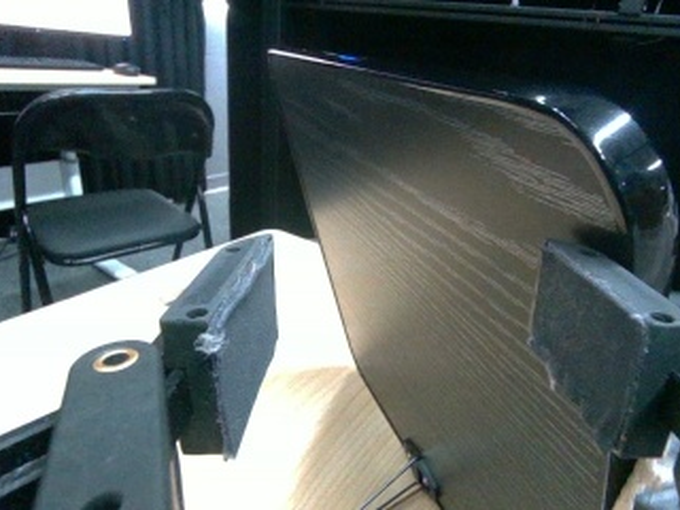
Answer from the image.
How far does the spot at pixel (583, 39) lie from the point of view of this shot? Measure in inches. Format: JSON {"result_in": 39.4}
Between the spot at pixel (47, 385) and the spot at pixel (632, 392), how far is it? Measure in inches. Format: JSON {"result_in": 18.3}
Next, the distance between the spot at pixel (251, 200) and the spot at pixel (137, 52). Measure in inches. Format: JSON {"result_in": 38.7}
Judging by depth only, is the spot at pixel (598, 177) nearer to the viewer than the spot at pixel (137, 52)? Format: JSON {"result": true}
